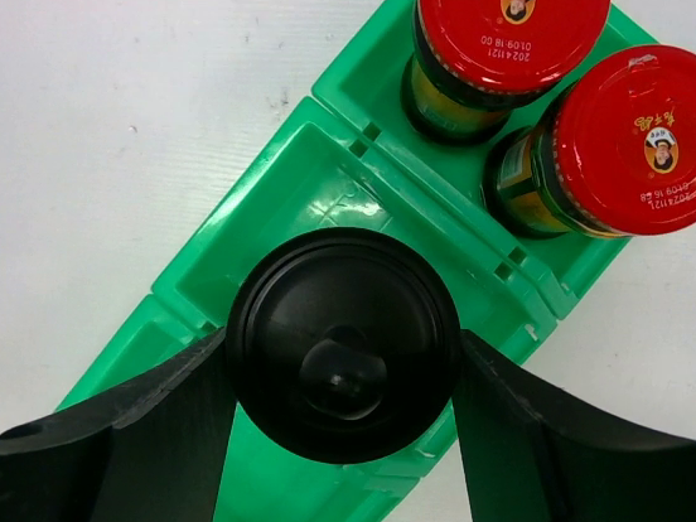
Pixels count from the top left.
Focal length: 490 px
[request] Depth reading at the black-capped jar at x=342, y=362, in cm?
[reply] 8.9 cm.
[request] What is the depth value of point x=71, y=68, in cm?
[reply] 31.6 cm.
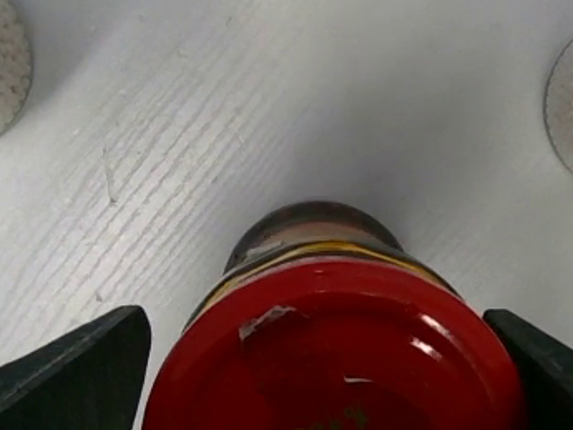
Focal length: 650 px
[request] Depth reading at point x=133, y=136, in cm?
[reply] 23.2 cm.
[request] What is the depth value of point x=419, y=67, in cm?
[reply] 22.7 cm.
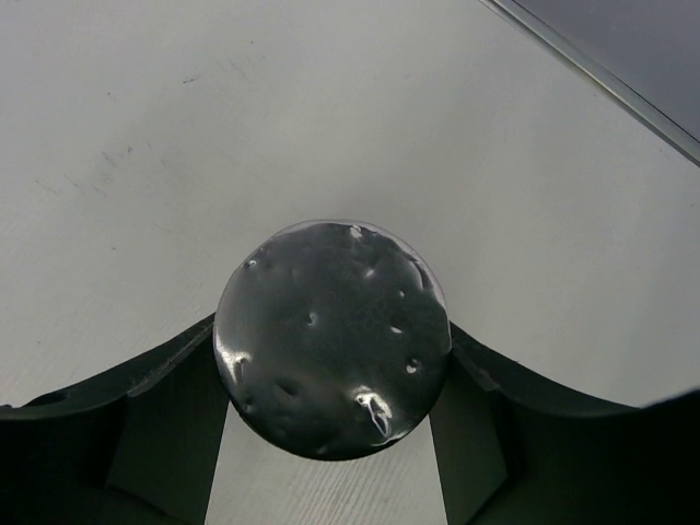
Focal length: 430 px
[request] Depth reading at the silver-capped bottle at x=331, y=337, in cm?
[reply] 9.0 cm.
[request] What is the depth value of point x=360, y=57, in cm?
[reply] 27.4 cm.
